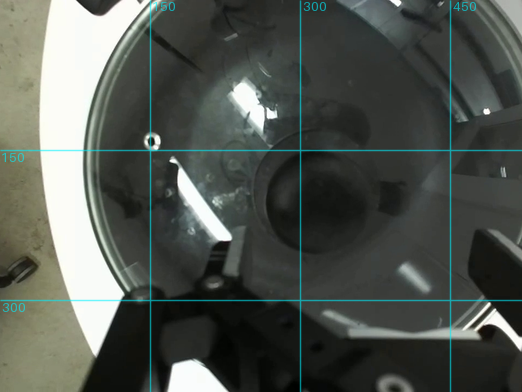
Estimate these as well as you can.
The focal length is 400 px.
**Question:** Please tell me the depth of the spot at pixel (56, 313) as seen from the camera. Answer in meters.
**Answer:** 1.183 m

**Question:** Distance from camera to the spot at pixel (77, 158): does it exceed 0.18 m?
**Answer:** yep

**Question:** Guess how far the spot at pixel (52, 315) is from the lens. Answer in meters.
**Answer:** 1.186 m

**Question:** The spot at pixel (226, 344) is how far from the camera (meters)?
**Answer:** 0.117 m

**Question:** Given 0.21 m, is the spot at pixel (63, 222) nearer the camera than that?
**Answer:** nope

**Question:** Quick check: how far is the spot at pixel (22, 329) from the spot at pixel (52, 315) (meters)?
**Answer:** 0.103 m

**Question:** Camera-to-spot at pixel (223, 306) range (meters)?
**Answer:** 0.106 m

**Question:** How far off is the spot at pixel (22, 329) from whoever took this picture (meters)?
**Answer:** 1.203 m

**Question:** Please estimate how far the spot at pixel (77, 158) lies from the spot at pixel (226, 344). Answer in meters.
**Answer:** 0.279 m

